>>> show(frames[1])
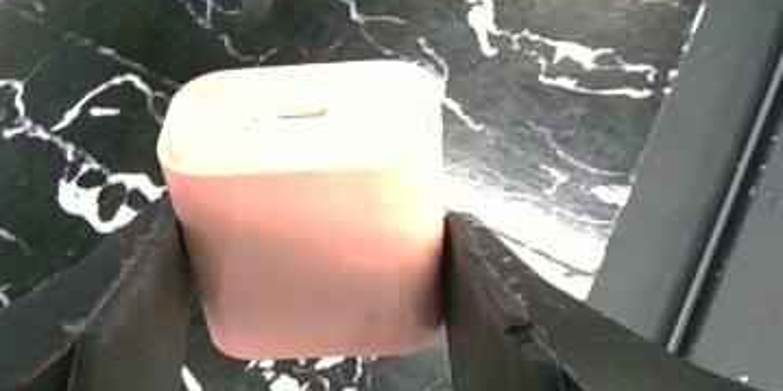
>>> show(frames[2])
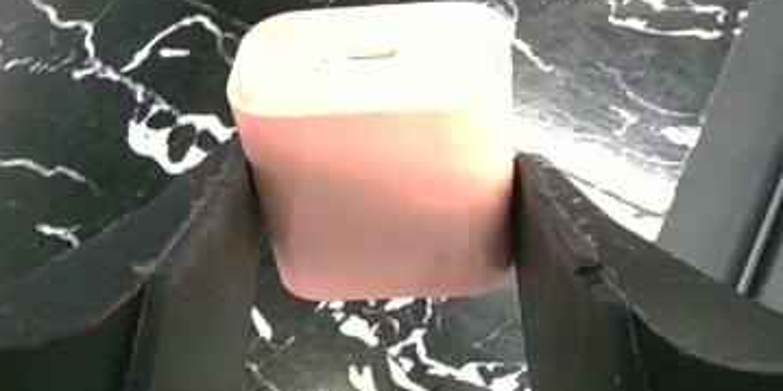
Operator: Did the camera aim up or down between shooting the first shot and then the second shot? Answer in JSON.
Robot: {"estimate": "down"}
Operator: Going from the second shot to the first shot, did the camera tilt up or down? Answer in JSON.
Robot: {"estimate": "up"}
